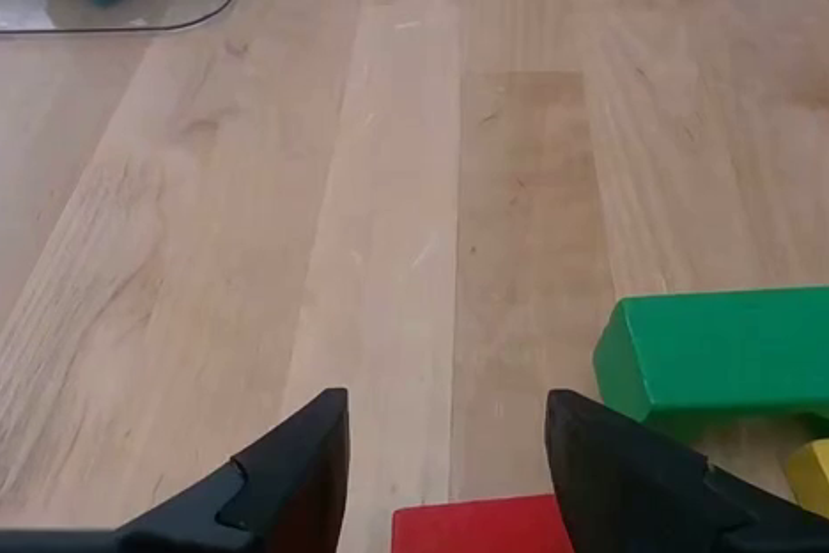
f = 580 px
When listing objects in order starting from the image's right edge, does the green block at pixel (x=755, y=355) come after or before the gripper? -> before
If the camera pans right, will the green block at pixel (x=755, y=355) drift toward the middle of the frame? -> yes
